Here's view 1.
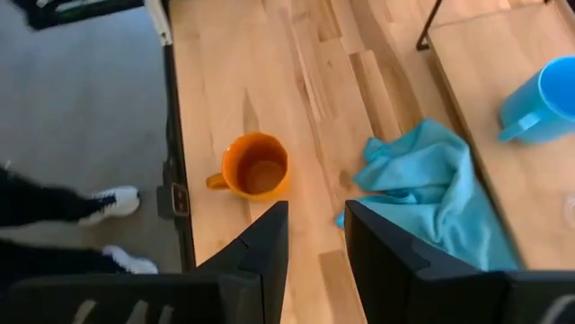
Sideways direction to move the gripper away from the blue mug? Left.
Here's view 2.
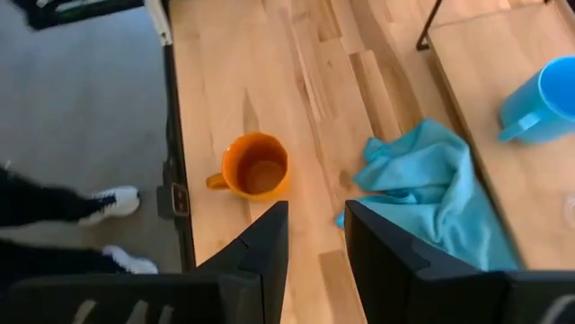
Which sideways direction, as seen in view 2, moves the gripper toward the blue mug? Right.
